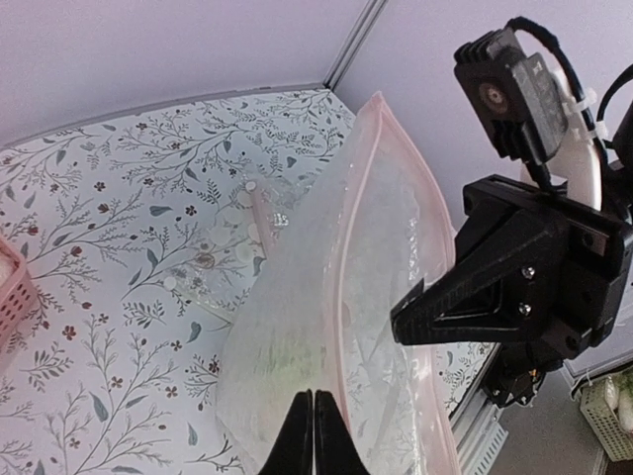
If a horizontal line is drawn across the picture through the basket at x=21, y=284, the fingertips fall below it.
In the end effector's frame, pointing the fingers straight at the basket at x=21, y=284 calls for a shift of 0.301 m left and 0.070 m down.
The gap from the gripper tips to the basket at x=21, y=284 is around 0.340 m.
